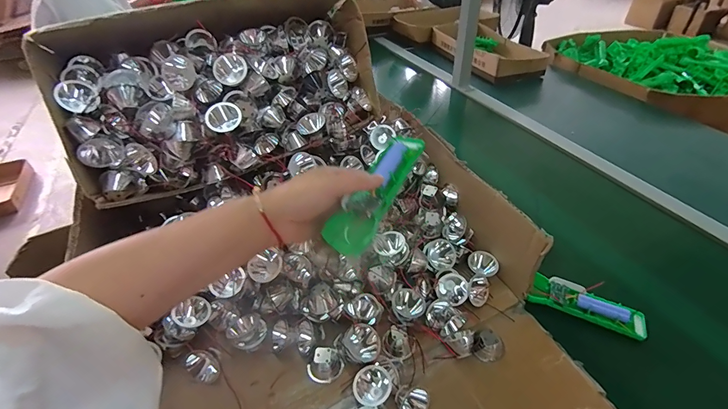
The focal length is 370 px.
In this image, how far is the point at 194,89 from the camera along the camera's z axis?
476 millimetres

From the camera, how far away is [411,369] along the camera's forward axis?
45.1 cm

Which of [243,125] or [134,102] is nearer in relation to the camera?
[134,102]

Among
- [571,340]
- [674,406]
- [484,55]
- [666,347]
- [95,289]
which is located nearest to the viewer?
[95,289]

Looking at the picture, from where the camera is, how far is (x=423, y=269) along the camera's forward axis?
508 mm

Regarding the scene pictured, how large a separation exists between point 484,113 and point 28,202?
69.81 inches

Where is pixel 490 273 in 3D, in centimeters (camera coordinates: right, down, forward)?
(18.2, 9.8, 53.1)

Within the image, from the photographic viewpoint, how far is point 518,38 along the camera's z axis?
130.9 centimetres

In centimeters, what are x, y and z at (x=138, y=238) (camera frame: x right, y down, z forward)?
(-18.5, 2.7, 31.0)

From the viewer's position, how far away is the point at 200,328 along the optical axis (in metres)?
0.463

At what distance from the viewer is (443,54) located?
1249mm

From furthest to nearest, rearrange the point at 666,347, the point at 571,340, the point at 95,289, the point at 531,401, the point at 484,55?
1. the point at 484,55
2. the point at 571,340
3. the point at 666,347
4. the point at 531,401
5. the point at 95,289

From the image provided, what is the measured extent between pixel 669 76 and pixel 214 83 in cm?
114.4

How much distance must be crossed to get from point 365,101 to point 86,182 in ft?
1.254

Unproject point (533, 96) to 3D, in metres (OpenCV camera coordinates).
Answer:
(0.466, -0.298, 0.996)

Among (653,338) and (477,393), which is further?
(653,338)

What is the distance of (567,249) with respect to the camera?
30.08 inches

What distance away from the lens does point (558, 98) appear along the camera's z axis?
1006 millimetres

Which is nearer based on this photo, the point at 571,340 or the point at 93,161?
the point at 93,161

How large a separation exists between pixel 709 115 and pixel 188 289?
1159 mm

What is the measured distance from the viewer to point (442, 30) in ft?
3.966

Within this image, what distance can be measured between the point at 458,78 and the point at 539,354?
0.794m

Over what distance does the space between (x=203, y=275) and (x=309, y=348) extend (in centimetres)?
19.6
